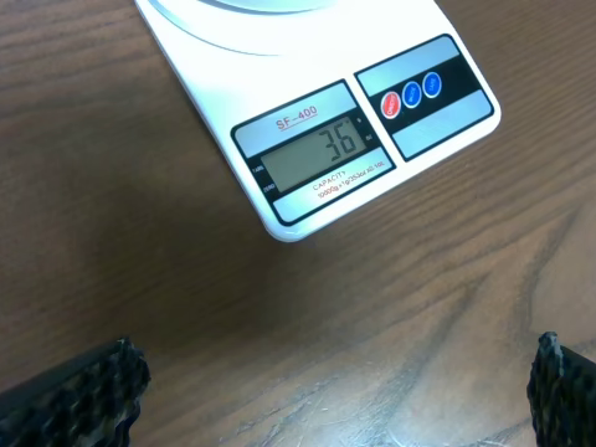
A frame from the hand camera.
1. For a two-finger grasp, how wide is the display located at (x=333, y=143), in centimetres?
About 2.0 cm.
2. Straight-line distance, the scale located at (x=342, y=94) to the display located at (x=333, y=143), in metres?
Roughly 0.027 m in a straight line.
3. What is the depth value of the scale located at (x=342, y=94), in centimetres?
Around 21.1 cm.
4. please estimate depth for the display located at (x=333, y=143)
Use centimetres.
Roughly 20.5 cm.
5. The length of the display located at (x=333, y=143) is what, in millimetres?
Estimated 50 mm.
